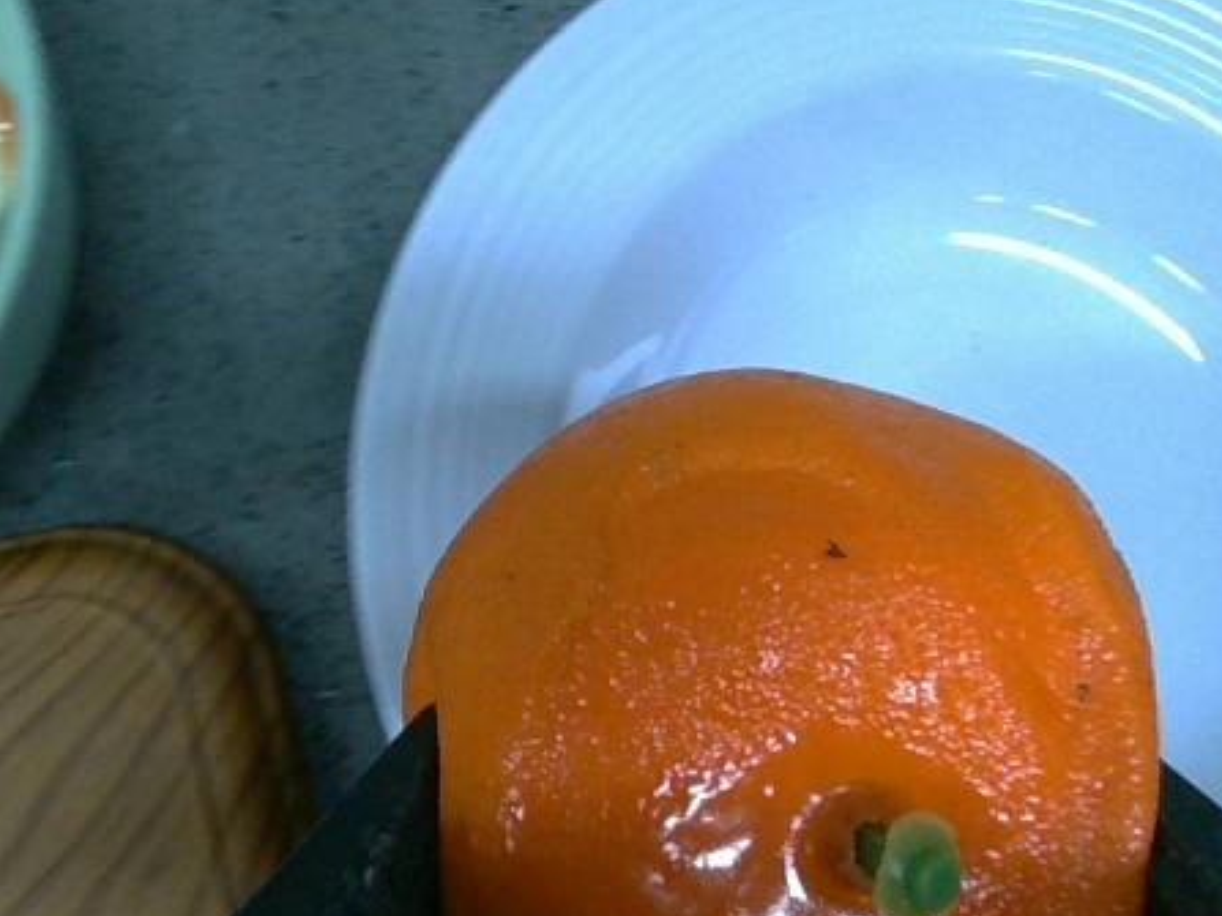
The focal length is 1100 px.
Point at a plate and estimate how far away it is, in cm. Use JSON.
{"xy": [1026, 165], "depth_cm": 20.6}
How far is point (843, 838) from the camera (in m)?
0.08
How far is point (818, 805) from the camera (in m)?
0.08
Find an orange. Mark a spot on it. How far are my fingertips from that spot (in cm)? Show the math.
Where the fingertips would meet: at (761, 750), depth ≈ 10.2 cm
Orange: at (772, 616), depth ≈ 8.0 cm
Ahead = object depth − fingertip depth = 8.0 − 10.2 = -2.2 cm
Right of the fingertips ≈ -0.1 cm
Down from the fingertips ≈ -1.4 cm
Straight-line distance = √(ahead² + right² + down²) = √((-2.2)² + (-0.1)² + (-1.4)²) = 2.6 cm
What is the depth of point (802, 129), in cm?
19.5
